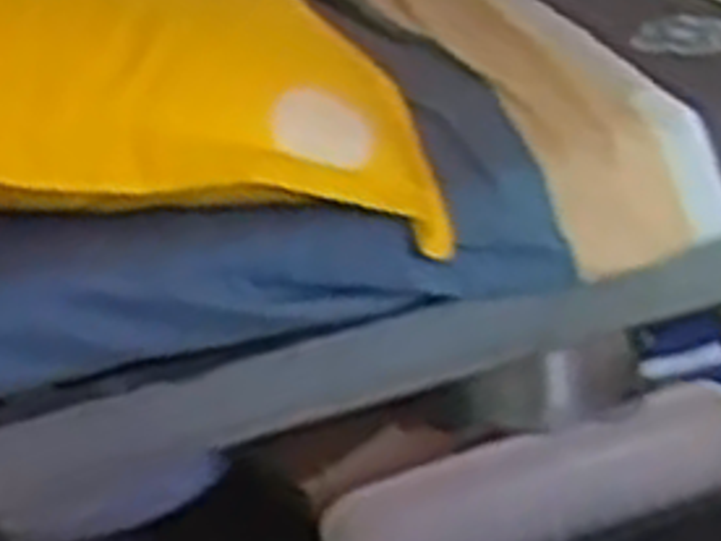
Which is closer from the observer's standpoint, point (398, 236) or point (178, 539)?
point (398, 236)

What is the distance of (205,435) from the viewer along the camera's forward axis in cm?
101.9

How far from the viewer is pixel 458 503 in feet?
4.099

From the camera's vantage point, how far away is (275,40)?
1076 millimetres

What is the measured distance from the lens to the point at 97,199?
94.0cm

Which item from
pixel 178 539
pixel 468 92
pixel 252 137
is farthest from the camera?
pixel 178 539

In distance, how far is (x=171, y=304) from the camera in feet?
3.191

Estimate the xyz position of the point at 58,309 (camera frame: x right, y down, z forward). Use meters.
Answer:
(-0.154, 0.020, 0.957)

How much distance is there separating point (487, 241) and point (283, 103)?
133mm

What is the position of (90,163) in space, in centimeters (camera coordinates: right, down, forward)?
(-13.5, -5.4, 93.3)

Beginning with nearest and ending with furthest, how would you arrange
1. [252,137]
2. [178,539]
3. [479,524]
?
[252,137] < [479,524] < [178,539]

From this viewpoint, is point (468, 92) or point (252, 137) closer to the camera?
point (252, 137)

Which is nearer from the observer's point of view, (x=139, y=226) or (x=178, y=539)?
(x=139, y=226)

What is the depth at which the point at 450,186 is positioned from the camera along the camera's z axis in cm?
97.9

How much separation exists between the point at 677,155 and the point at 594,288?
0.290 feet

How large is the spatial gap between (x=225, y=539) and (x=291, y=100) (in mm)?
699

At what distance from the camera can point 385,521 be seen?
124.2cm

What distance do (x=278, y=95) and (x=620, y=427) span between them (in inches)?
16.47

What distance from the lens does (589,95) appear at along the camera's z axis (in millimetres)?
1024

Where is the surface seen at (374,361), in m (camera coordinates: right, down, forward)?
(0.008, 0.051, 1.009)

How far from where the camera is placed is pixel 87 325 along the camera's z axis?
0.966m

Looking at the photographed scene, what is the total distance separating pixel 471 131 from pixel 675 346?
0.355m
